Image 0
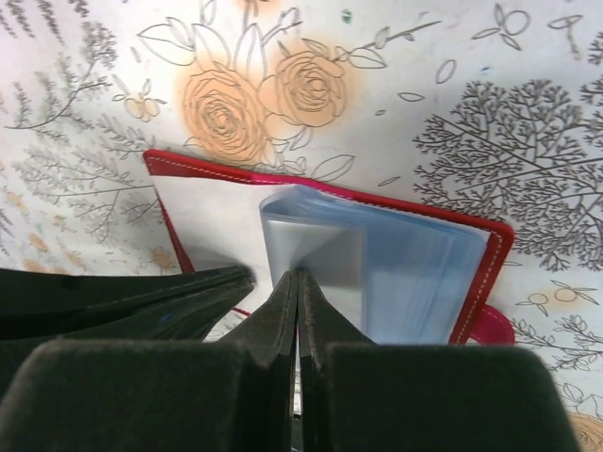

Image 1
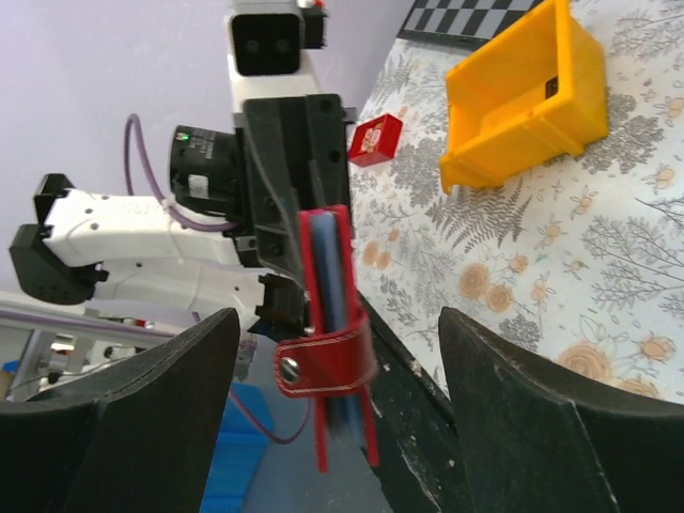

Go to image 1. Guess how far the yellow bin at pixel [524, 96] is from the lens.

around 45.7 cm

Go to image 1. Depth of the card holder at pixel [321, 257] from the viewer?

around 15.3 cm

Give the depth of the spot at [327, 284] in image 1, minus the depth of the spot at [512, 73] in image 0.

5.3 cm

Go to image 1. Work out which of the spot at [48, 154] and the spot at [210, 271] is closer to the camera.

the spot at [210, 271]

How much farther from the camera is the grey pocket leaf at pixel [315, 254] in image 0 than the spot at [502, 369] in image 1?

6.2 cm

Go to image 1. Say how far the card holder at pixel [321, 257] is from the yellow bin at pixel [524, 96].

around 40.9 cm

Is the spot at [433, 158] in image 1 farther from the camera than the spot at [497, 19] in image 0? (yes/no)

yes

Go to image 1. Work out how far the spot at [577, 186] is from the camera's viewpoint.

around 38.0 cm

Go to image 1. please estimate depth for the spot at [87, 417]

around 6.1 cm

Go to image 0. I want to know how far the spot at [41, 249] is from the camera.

around 29.9 cm

